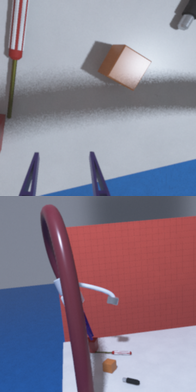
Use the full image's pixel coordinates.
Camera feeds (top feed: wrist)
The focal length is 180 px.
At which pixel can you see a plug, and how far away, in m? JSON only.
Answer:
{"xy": [191, 13], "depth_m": 0.202}

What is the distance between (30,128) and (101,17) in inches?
5.65

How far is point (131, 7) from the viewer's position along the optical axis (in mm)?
196

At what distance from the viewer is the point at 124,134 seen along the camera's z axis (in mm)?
237

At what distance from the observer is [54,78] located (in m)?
0.19

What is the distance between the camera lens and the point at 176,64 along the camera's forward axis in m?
0.23

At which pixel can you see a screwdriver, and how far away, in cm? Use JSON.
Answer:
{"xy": [16, 42], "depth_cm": 15.9}

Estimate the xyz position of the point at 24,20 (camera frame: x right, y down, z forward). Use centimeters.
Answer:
(-6.7, -7.2, 15.9)

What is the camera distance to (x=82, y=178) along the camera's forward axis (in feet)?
0.78

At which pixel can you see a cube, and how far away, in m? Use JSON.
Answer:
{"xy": [124, 66], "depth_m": 0.176}

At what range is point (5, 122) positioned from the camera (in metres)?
0.19

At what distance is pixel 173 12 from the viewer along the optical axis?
211 mm

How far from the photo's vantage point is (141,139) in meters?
0.25

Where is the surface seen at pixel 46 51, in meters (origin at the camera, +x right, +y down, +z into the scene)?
(-0.053, -0.048, 0.182)
